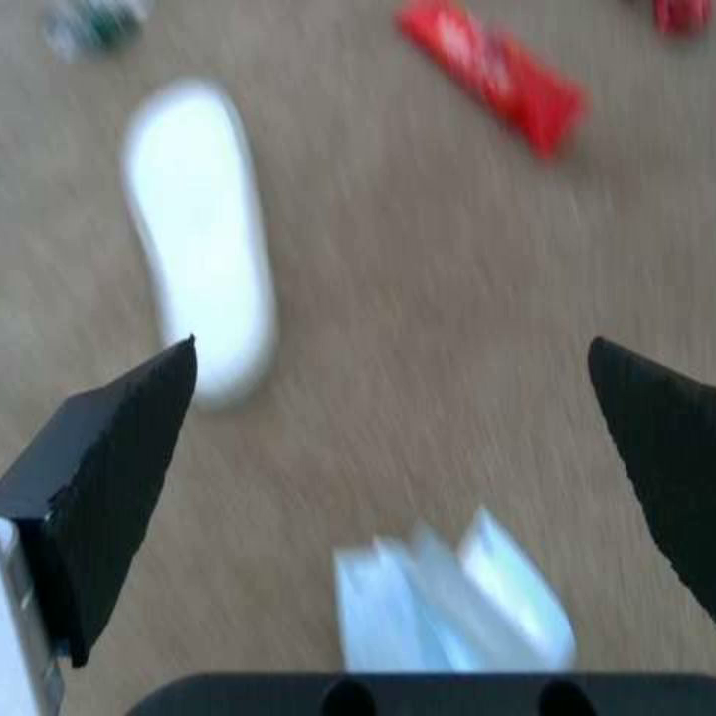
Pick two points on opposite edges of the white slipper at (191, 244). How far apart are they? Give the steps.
Real size: about 8.4 cm
Edges: (146, 253), (262, 232)
Size in pixels = sqrt((262 - 146)^2 + (253 - 232)^2) = 118 px
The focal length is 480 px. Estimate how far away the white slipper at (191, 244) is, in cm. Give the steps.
Distance = focal length * real size / size in pixels = 480 * 8.4 / 118 = 34.2 cm
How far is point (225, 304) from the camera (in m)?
0.320
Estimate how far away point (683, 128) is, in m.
0.421
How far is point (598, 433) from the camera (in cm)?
30.1
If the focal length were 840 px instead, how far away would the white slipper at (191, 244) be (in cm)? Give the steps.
Distance = focal length * real size / size in pixels = 840 * 8.4 / 118 = 59.8 cm
